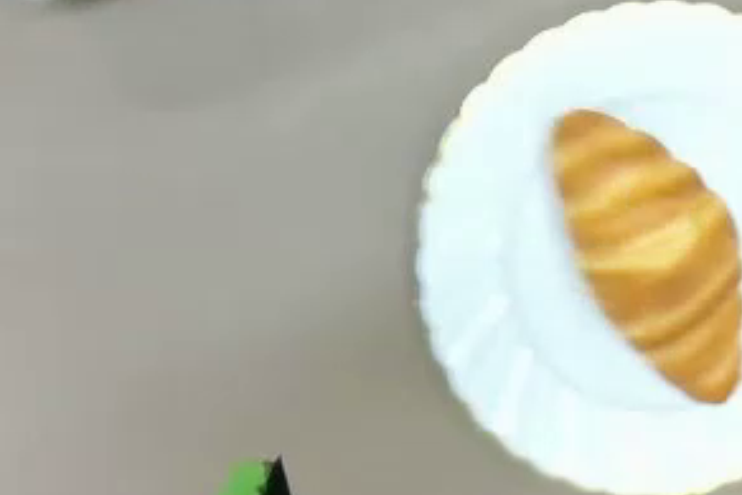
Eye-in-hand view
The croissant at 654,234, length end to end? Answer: Approx. 5.6 in
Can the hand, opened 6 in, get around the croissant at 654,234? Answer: Yes
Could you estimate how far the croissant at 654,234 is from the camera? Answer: Approx. 15.0 in
